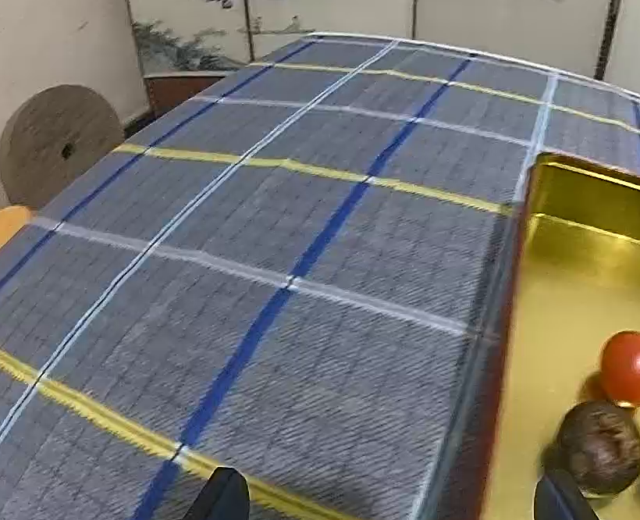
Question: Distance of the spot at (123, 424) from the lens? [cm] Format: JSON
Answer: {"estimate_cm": 19.9}

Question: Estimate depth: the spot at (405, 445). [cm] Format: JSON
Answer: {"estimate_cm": 18.0}

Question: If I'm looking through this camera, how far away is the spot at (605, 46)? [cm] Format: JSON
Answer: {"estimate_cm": 71.8}

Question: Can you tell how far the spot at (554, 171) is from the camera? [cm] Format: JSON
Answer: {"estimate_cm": 25.6}

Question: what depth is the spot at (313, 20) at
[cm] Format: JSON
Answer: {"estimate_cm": 119.4}

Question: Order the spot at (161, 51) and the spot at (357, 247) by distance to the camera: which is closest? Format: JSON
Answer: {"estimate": "spot at (357, 247)"}

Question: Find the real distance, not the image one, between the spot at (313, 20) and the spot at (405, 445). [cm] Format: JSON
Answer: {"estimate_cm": 125.1}

